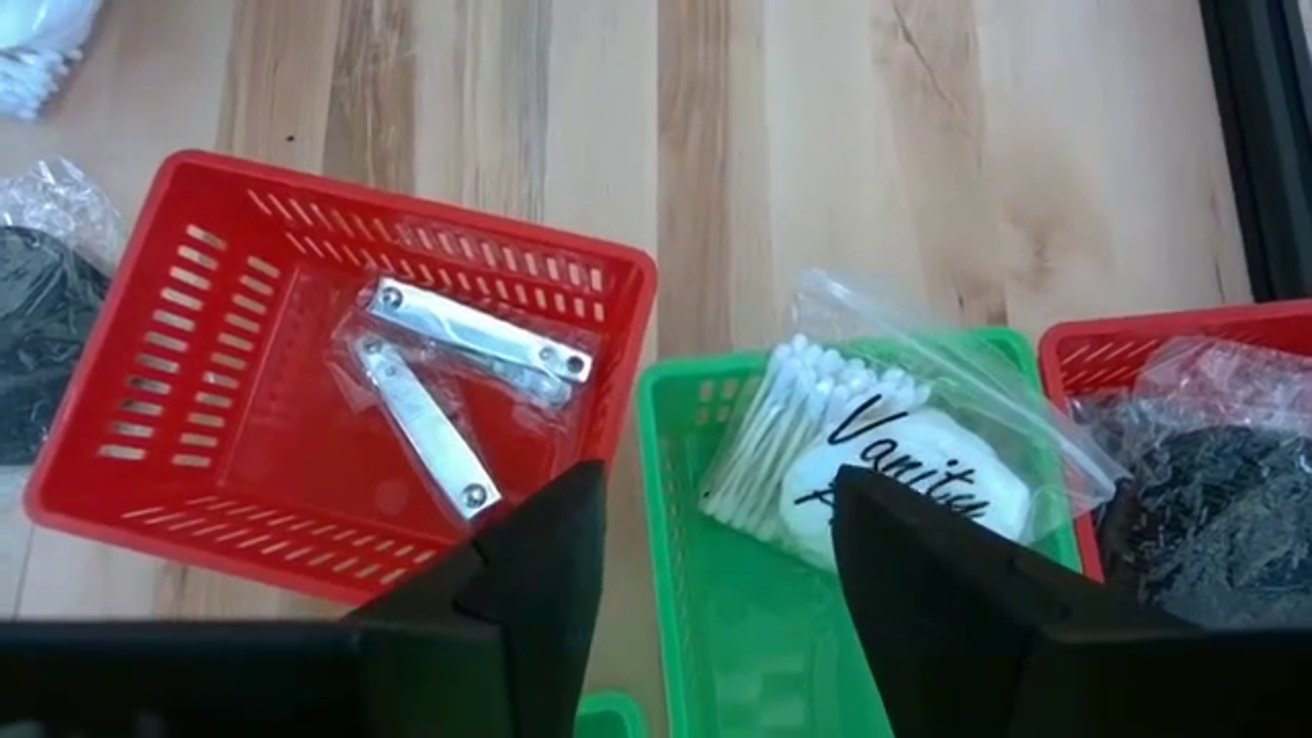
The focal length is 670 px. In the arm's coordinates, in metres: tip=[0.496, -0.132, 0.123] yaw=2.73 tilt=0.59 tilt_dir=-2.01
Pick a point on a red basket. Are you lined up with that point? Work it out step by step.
Red basket: at (185, 390)
Going straight down, the gripper lands at: (682, 509)
Offset right in the picture ~ -0.162 m
Offset up in the picture ~ 0.037 m
Picture right, in the arm's axes = (cos(yaw), sin(yaw)) = (cos(2.73), sin(2.73)) = (-0.916, 0.400)
Picture up, in the arm's axes = (-sin(yaw), cos(yaw)) = (-0.400, -0.916)
Move = offset right * picture right + offset up * picture up = -0.162 * (-0.916, 0.400) + 0.037 * (-0.400, -0.916) = (0.134, -0.099) m
Goal = tip + move = (0.496, -0.132) + (0.134, -0.099) = (0.630, -0.231) m
Length of the move = sqrt(0.134**2 + (-0.099)**2) = 0.167 m
Lined up (within 0.02 m)? 0.167 >= 0.02, so no
